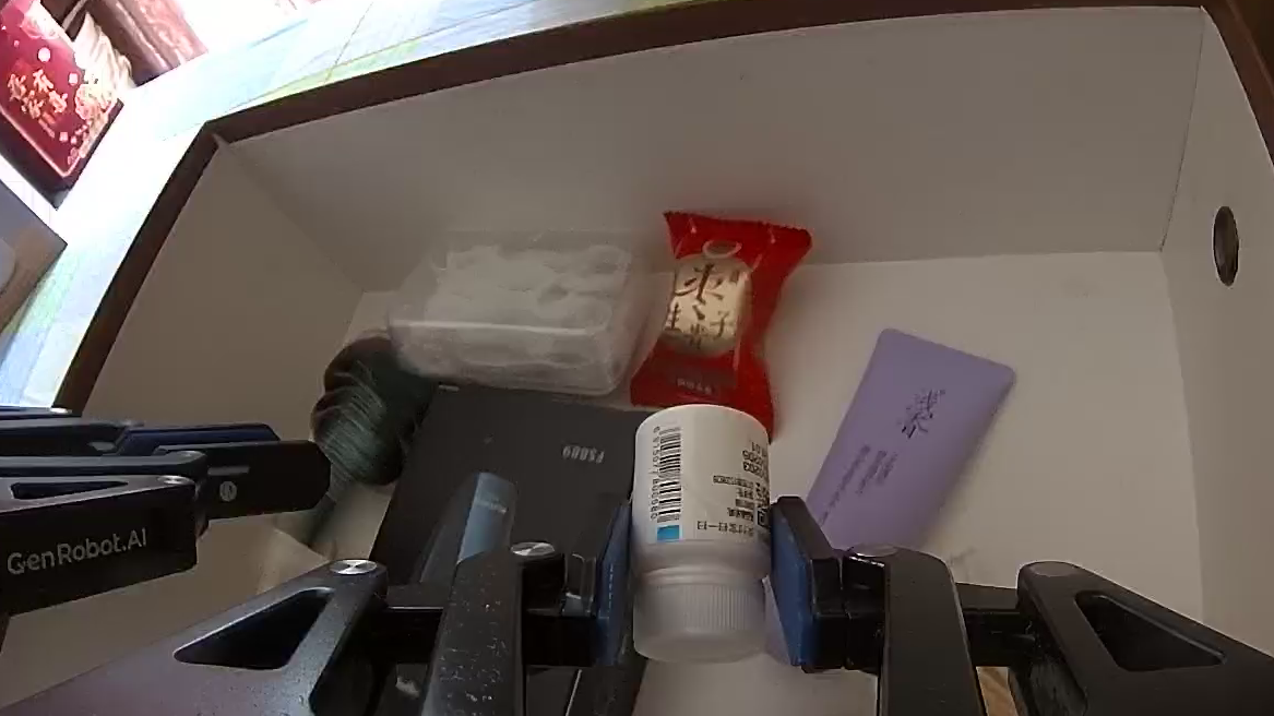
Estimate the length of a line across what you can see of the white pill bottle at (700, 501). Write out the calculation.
True size ≈ 4.2 cm
Edge pixels: (700, 405), (700, 663)
Size in pixels = 663 − 405 = 258 px
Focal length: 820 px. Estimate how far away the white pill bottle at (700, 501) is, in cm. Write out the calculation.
Distance from the camera = focal length × true size / size in pixels = 820 × 4.2 / 258 = 13.3 cm
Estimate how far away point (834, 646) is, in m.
0.093
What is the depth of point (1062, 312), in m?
0.247
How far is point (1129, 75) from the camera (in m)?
0.188
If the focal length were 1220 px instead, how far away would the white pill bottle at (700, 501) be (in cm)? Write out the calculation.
Distance from the camera = focal length × true size / size in pixels = 1220 × 4.2 / 258 = 19.9 cm
